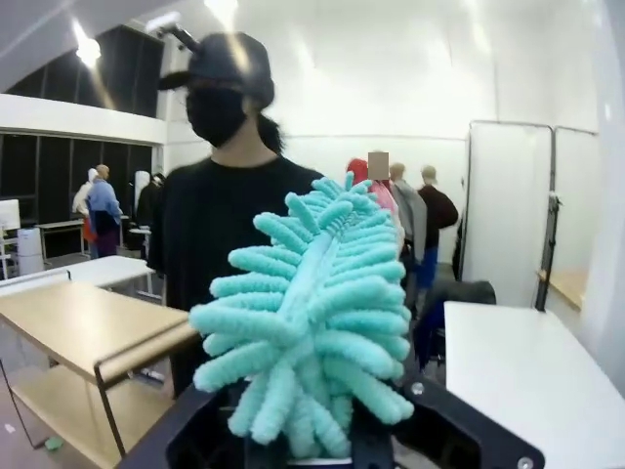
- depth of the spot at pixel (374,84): 552.3cm.
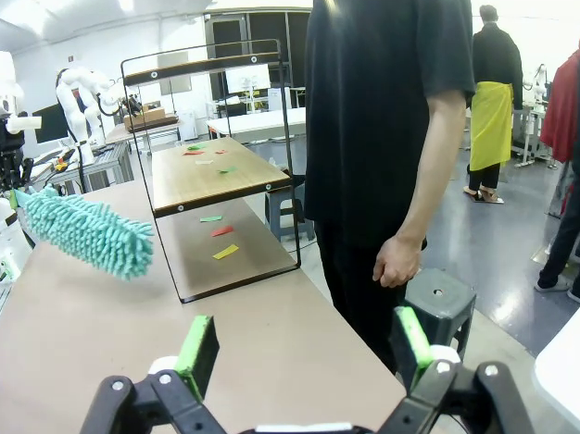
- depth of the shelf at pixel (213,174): 54.9cm.
